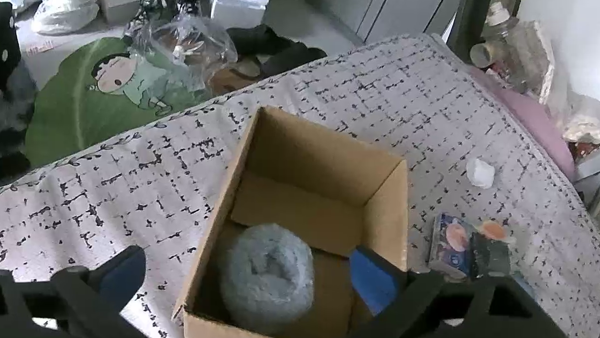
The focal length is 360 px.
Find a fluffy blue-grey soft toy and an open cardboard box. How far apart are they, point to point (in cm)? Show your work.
Fluffy blue-grey soft toy: at (267, 279), depth: about 25.4 cm
Open cardboard box: at (389, 210), depth: about 31.1 cm
Difference in the image plane: about 12.4 cm
Depth difference = 31.1 - 25.4 = 5.7 cm
Straight-line distance = sqrt(difference in the image plane^2 + depth difference^2) = sqrt(12.4^2 + 5.7^2) = 13.6 cm
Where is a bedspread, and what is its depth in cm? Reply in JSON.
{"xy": [110, 181], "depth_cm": 33.5}
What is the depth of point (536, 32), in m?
0.572
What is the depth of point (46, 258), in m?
0.279
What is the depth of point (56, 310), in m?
0.077
